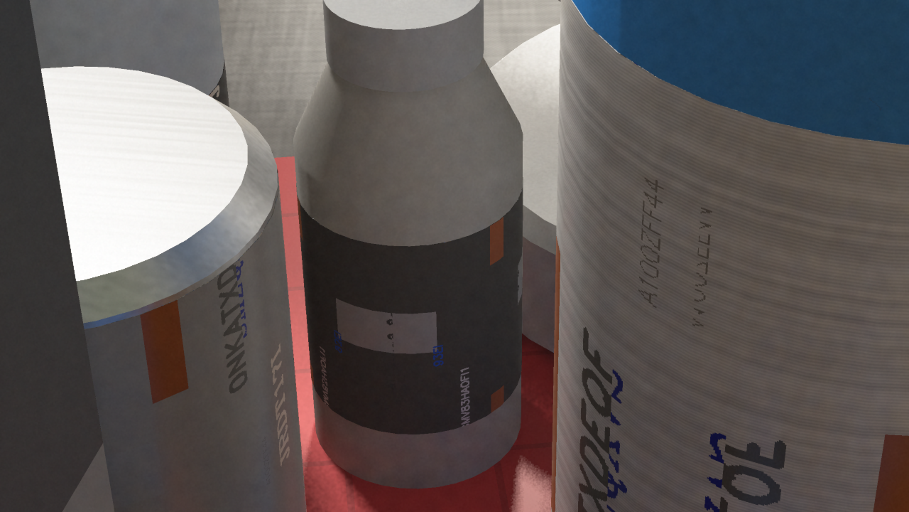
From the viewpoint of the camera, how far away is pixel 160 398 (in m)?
0.256

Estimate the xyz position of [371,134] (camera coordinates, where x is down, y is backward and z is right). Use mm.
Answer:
(-23, -347, -15)

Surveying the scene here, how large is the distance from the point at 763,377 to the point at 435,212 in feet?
0.419

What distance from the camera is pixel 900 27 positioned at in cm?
19.9

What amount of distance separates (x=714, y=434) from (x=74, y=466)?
0.269 feet

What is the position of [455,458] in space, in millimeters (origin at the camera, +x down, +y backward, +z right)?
(42, -387, 0)

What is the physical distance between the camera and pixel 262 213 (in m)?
0.263

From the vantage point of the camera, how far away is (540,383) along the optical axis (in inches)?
16.44

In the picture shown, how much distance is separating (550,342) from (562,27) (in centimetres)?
18.0

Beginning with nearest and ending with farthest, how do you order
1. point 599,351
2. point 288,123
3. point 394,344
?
point 599,351 → point 394,344 → point 288,123

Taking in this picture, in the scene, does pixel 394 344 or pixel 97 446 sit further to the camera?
pixel 394 344

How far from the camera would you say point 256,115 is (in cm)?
51.4

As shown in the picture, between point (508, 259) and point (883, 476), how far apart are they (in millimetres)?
143

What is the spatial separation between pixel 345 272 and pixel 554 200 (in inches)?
2.74

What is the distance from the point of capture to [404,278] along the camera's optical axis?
358mm

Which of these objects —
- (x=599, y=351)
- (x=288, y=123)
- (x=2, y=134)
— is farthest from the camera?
(x=288, y=123)

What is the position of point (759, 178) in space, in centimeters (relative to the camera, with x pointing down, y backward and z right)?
(-0.9, -21.6, 3.5)

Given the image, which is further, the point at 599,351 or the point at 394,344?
the point at 394,344

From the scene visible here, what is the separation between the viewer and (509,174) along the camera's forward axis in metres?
0.358

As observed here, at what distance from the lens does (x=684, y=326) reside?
235 mm

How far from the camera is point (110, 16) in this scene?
0.332 metres

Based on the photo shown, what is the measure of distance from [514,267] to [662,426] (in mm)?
129

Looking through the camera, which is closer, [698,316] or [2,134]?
[2,134]
